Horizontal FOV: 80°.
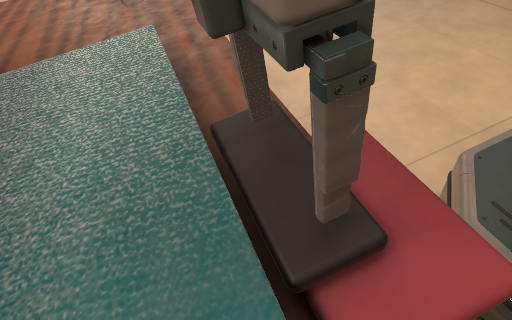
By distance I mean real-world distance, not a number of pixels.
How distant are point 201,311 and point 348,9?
0.191 metres

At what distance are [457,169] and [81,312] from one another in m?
0.874

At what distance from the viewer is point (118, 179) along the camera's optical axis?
29.1 cm

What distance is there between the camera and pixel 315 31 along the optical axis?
0.133 metres

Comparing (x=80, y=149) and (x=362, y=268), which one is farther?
(x=80, y=149)

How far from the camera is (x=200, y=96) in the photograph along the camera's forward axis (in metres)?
0.499

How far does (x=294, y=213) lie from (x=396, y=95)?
131.5 cm

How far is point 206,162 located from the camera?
11.29 inches

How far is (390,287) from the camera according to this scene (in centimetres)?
22.9

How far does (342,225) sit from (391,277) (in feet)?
0.171

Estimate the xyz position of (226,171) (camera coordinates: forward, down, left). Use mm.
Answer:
(377, 14, 37)

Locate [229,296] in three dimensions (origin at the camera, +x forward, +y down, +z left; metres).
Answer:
(0.200, 0.090, 0.017)

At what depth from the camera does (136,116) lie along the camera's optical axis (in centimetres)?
35.7

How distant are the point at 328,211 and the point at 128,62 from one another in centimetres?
38.8

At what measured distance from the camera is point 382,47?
1.664 m

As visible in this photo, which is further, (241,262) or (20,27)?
(20,27)

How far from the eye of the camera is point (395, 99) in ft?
4.464

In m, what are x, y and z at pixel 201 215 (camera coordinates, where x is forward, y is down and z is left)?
(0.247, 0.045, 0.044)

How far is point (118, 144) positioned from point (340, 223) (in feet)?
0.792

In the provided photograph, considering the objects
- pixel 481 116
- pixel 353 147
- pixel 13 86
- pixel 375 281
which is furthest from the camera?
pixel 481 116

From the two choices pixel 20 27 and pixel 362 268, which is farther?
pixel 20 27

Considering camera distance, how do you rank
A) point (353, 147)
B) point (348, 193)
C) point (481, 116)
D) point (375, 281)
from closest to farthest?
point (353, 147), point (348, 193), point (375, 281), point (481, 116)

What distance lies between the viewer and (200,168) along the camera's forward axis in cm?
28.3
